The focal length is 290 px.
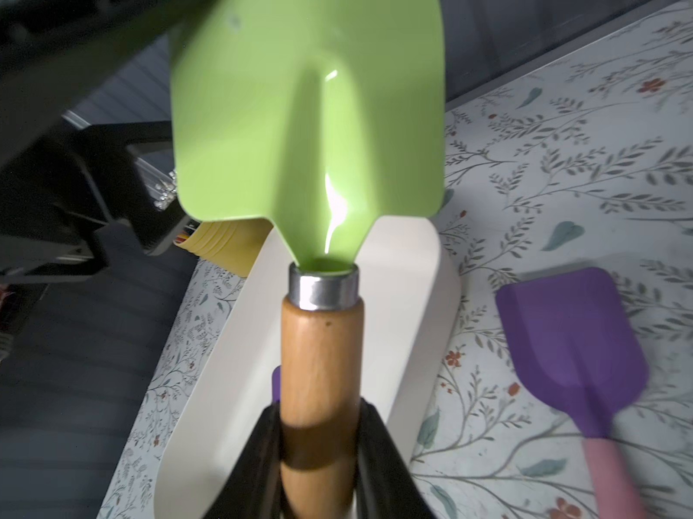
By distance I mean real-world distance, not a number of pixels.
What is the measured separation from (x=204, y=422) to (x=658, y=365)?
42.2 centimetres

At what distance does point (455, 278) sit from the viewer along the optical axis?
0.871 feet

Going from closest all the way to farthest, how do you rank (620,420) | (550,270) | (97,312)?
1. (620,420)
2. (550,270)
3. (97,312)

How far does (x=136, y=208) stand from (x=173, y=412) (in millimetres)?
497

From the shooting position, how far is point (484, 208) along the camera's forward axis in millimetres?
314

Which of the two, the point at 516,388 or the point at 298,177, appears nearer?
the point at 298,177

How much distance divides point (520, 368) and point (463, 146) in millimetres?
246

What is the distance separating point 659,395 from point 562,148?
202 mm

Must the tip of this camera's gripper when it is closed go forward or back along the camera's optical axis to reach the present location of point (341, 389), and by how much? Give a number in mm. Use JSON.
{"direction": "back", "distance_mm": 25}

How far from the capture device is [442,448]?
24.3 centimetres

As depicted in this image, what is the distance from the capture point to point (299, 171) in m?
0.06

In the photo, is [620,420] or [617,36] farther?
[617,36]

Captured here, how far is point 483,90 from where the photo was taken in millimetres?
396

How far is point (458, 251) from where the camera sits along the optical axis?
0.31 metres

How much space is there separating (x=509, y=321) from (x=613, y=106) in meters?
0.21

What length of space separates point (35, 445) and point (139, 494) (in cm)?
21.1

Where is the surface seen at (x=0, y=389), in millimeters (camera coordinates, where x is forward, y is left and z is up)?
(434, 571, -202)

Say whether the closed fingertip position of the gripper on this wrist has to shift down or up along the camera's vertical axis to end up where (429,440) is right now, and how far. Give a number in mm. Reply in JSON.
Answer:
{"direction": "down", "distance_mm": 91}

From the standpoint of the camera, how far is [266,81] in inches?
2.31

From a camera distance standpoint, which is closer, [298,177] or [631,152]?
[298,177]

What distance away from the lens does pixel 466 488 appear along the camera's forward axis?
0.23m

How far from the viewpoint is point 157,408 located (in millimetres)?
527

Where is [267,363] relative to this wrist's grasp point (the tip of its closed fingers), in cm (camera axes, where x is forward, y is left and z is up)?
(30.1, 10.3, -8.5)

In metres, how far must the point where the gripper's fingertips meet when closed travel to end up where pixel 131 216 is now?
0.13

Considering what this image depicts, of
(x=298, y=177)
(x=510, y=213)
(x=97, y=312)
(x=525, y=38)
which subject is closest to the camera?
(x=298, y=177)

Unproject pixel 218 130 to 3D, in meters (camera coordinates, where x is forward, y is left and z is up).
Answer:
(0.062, 0.029, 0.027)

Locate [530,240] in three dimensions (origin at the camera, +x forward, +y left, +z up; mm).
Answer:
(274, -162, 16)
